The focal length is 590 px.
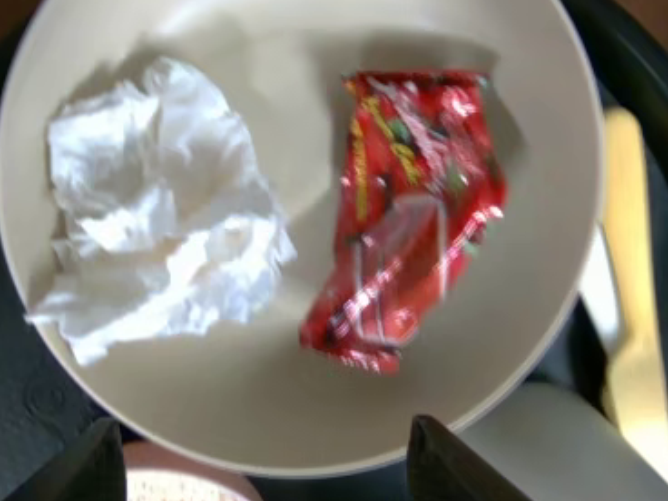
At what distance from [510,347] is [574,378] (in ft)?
0.23

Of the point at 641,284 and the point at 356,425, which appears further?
the point at 641,284

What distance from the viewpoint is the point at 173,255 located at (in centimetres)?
18.7

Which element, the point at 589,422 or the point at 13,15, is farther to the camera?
the point at 589,422

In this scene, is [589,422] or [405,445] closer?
[405,445]

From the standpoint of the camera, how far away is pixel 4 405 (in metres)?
0.23

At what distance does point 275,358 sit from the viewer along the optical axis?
0.25 metres

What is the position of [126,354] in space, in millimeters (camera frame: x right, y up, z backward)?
(-77, -38, -210)

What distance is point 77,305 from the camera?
18.7 cm

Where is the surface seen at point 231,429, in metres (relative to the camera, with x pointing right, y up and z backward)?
(-0.038, -0.066, -0.217)

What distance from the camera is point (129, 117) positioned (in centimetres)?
20.6

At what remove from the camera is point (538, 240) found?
229 millimetres

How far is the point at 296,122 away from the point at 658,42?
0.15m

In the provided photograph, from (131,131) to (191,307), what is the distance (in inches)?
2.71

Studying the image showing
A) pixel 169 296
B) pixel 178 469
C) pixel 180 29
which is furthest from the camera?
pixel 178 469

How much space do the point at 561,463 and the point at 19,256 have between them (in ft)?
0.68

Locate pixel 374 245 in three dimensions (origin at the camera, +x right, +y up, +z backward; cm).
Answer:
(1.5, 0.2, -22.4)

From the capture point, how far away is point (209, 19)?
0.21m

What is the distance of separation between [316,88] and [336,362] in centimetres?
11.2

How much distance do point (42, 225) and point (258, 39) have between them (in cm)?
10.6

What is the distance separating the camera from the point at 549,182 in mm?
224

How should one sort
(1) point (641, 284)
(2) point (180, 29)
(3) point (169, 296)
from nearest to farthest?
(3) point (169, 296)
(2) point (180, 29)
(1) point (641, 284)

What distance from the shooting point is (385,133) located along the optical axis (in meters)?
0.22
